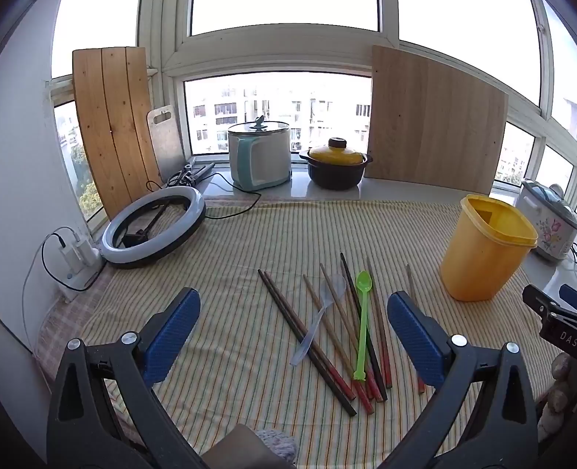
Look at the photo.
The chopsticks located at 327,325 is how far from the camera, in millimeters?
267 mm
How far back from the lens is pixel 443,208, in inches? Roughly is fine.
19 in
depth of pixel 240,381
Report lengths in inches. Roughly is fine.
8 in
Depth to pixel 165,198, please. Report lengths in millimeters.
480 mm
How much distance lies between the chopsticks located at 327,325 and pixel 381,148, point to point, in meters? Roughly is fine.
0.54 m
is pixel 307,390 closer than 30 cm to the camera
yes
